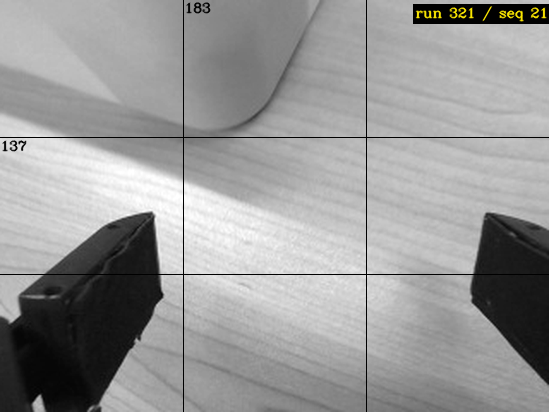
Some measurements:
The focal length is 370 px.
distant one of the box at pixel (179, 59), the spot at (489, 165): the spot at (489, 165)
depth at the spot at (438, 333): 11.6 centimetres
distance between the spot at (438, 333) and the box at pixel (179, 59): 11.3 centimetres
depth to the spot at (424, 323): 11.8 centimetres
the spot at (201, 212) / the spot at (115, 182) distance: 3.9 centimetres
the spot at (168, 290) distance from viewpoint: 13.2 centimetres
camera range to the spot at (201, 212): 14.1 centimetres
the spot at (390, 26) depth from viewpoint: 15.9 centimetres
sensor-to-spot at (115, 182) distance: 15.1 centimetres
